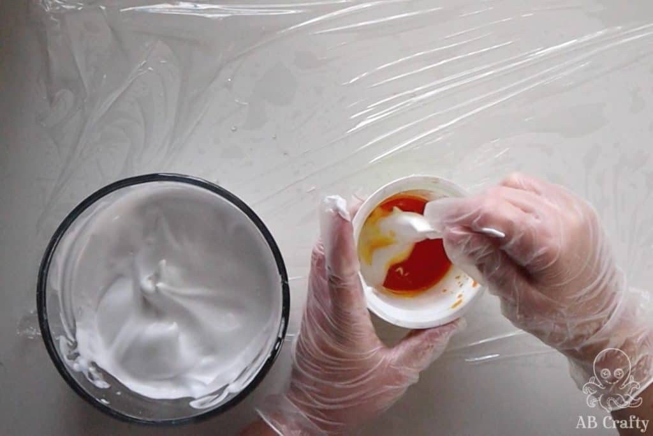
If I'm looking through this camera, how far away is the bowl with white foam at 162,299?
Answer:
25.1 inches
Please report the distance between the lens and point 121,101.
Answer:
27.0 inches
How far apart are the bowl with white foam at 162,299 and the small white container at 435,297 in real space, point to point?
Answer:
7.2 inches
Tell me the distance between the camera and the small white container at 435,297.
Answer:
26.0 inches
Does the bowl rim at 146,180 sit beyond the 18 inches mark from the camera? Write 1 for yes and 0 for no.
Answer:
1
